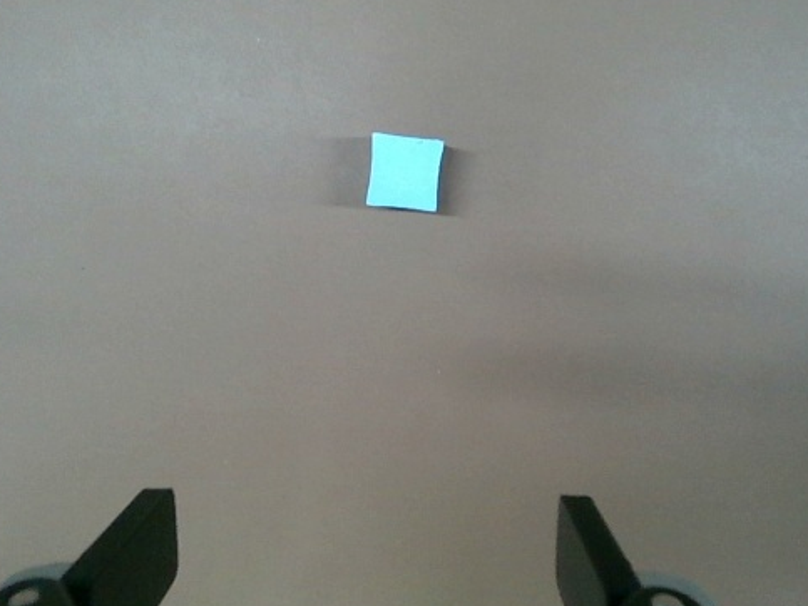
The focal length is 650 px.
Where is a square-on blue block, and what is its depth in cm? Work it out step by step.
Location: (405, 171)
Endpoints: (371, 168), (439, 176)
Size in the image = √((439 − 371)² + (176 − 168)²) = 68 px
Real size ≈ 5.7 cm
Distance from the camera = focal length × real size ÷ size in the image = 650 × 5.7 ÷ 68 = 54.5 cm
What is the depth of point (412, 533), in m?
0.660
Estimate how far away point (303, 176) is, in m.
0.601
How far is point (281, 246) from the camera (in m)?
0.612
